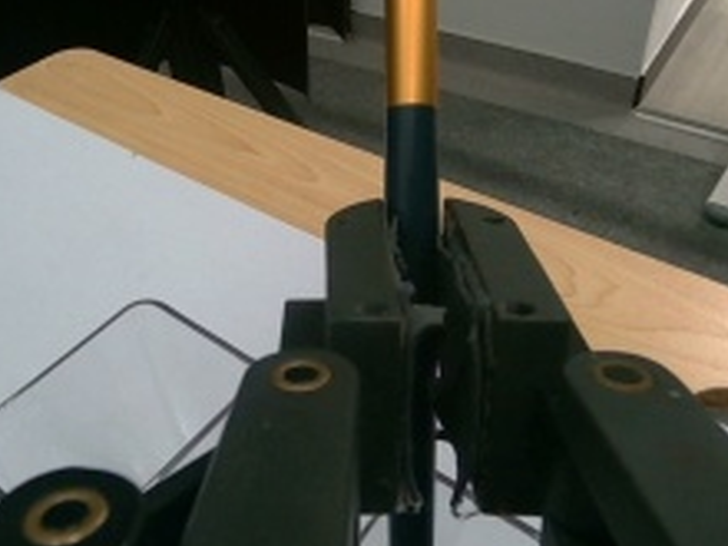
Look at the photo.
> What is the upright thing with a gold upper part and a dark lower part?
It is a thin rod, like a pen or pencil, held between the gripper's jaws.
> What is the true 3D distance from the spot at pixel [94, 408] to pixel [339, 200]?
245 millimeters
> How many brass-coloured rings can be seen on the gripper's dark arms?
Three
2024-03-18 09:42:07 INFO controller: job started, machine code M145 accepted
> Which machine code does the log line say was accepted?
M145
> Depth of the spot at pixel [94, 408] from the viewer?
195 millimeters
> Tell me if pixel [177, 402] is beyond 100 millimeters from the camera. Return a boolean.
True
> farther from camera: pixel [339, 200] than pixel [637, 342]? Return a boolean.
True
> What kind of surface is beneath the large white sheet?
It is a table top with a light wood-grain finish.
